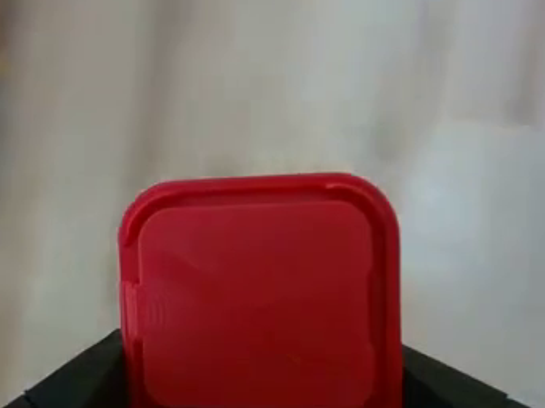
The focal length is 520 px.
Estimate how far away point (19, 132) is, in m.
0.266
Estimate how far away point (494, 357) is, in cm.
22.1
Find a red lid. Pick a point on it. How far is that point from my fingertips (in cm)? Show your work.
Where the fingertips would meet: pixel (251, 353), depth ~ 11.0 cm
Red lid: pixel (259, 256), depth ~ 8.4 cm
Ahead = object depth - fingertip depth = 8.4 - 11.0 = -2.6 cm
Right of the fingertips ~ -0.1 cm
Down from the fingertips ~ -2.0 cm
Total distance = sqrt(ahead**2 + right**2 + down**2) = sqrt((-2.6)**2 + (-0.1)**2 + (-2.0)**2) = 3.3 cm
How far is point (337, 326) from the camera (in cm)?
8.3
